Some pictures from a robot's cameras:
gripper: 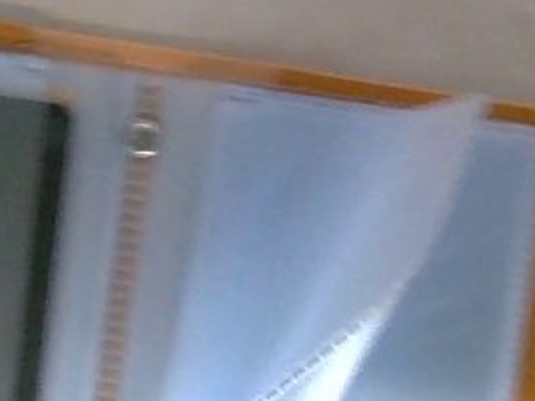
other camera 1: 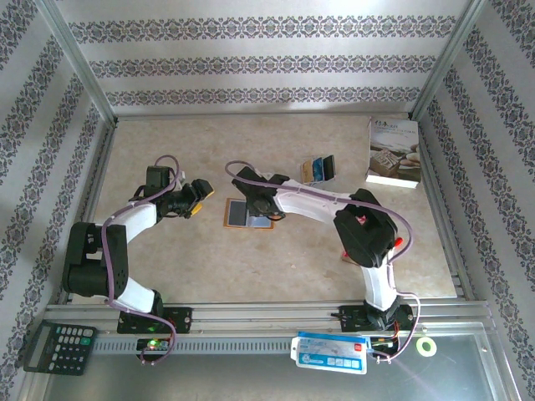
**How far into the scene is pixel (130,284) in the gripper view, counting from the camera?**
about 5.2 inches

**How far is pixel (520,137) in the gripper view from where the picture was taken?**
about 5.1 inches

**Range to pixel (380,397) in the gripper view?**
about 5.1 inches

